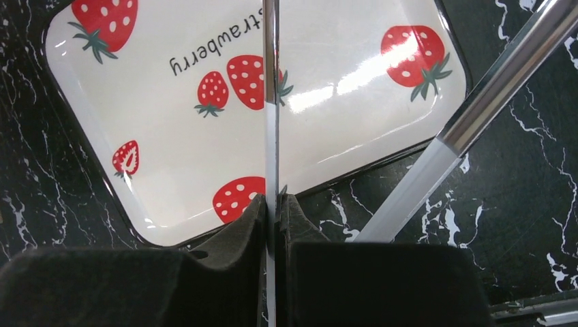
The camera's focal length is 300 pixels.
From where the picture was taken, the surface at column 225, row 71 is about 0.275 m away.
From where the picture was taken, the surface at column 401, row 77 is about 0.246 m away.
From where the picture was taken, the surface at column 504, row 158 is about 0.242 m away.
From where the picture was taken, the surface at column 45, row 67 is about 0.317 m away.
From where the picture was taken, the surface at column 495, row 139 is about 0.241 m away.
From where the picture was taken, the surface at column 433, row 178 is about 0.147 m away.
